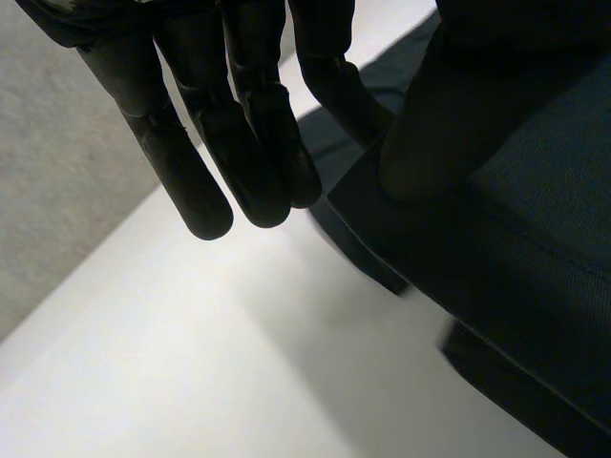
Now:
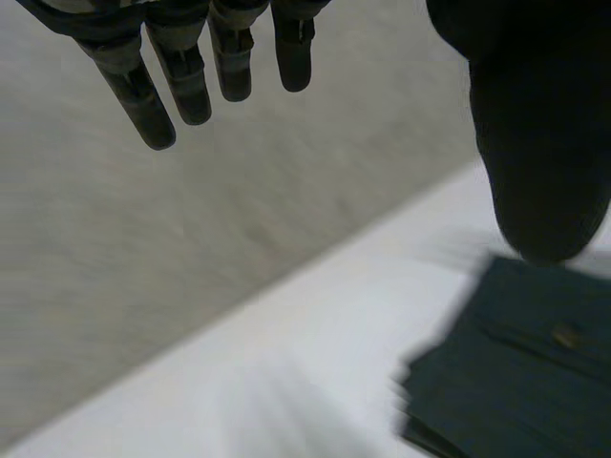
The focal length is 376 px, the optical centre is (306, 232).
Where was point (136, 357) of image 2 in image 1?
[111, 213]
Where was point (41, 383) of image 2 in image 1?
[20, 257]
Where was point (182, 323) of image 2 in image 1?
[147, 168]
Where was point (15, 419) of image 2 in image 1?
[11, 296]
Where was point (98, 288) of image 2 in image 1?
[37, 145]
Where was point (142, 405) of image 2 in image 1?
[131, 246]
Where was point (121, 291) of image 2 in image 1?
[65, 144]
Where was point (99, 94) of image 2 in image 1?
out of view
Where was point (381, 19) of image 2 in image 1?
out of view
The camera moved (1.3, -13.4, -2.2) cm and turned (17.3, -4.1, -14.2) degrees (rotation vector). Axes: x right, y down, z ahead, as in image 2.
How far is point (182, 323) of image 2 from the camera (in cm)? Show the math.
In image 1: (147, 168)
Lens distortion: small
Corrected for the turn = (147, 168) rotated by (-17.3, 4.1, 14.2) degrees = (186, 249)
Parallax in y = 249 - 323 = -74 px
Pixels from centre = 249 - 232 = 17 px
Depth = (focal length * move down - pixels from centre * move ahead) / parallax = (376 * (-13.4) - 17 * (-2.2)) / (-74) = (-5038.4 - (-37.4)) / (-74) = -5001 / (-74) = 67.6 cm
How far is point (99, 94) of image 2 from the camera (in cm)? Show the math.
In image 1: out of view, so can't triangulate
Estimated depth ~ 55.3 cm
